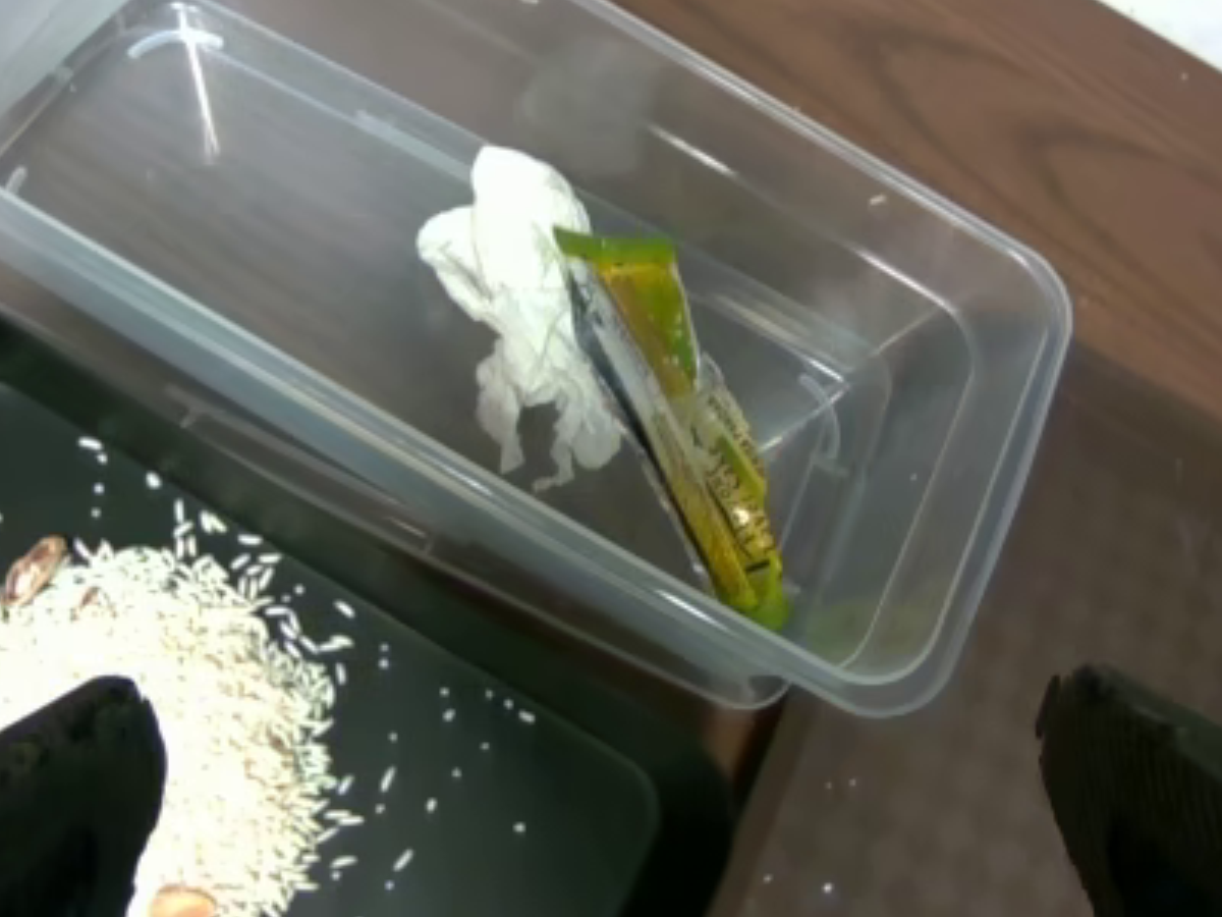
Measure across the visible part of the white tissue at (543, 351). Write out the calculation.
Actual size ~ 10.3 cm
Edges: (476, 160), (584, 466)
Size in pixels = sqrt((584 - 476)**2 + (466 - 160)**2) = 324 px
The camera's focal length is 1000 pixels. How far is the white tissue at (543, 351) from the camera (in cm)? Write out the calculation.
Depth = focal length * actual size / size in pixels = 1000 * 10.3 / 324 = 31.8 cm
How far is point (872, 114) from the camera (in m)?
0.415
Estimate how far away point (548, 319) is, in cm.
30.5
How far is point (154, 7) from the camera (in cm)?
34.8
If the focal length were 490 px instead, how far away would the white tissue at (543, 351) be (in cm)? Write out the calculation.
Depth = focal length * actual size / size in pixels = 490 * 10.3 / 324 = 15.6 cm
